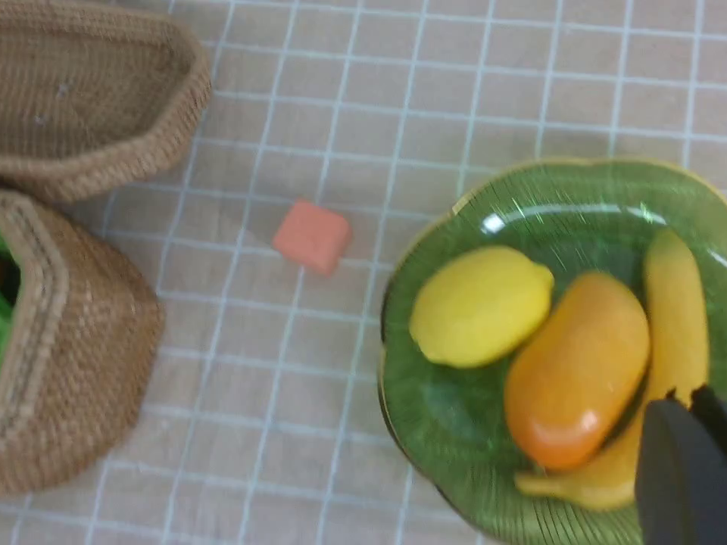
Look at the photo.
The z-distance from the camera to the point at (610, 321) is 35.3 cm.
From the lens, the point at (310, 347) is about 45.8 cm away.
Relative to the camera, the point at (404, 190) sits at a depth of 47.3 cm.
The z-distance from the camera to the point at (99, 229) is 50.5 cm.
